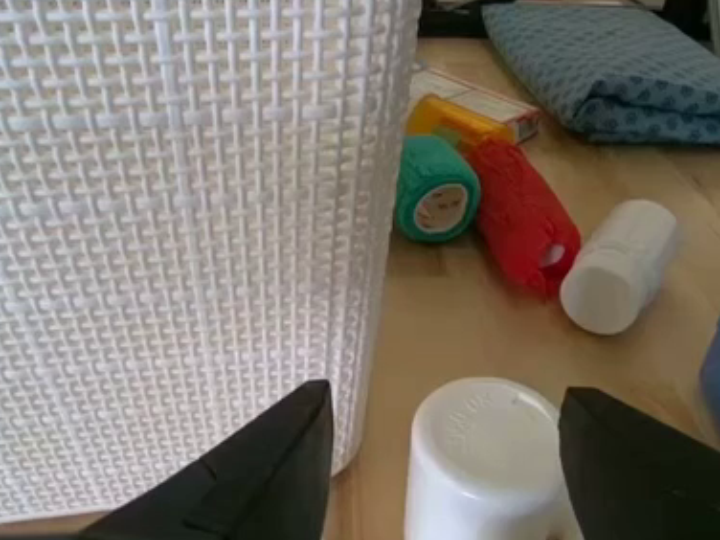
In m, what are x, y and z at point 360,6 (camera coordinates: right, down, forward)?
(0.000, -0.049, 0.118)

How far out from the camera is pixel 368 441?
0.24 metres

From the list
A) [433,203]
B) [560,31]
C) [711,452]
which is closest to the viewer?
[711,452]

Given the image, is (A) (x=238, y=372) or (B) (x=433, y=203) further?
(B) (x=433, y=203)

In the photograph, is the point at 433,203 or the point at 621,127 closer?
the point at 433,203

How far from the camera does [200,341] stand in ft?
0.54

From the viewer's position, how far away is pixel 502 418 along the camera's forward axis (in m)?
0.16

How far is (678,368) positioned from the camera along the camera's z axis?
27.9 centimetres

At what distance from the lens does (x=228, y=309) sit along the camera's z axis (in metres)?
0.16

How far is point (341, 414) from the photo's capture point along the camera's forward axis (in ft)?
0.65

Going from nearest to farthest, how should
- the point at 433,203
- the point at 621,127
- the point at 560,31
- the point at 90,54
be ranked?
the point at 90,54 → the point at 433,203 → the point at 621,127 → the point at 560,31

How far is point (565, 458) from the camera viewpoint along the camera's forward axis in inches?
3.87

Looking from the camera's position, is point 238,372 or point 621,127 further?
point 621,127

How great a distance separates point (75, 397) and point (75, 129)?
8.0cm

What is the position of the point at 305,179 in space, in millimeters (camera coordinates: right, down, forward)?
(-12, -20, 138)

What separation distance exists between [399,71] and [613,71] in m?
0.41

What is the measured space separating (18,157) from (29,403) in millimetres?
74

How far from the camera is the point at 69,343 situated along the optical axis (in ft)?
0.52

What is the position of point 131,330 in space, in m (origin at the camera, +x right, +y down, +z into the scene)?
(-0.058, 0.015, 0.159)

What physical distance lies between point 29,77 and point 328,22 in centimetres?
5.5

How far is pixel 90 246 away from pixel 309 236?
0.05 m

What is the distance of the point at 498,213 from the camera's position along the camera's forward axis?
1.100 ft
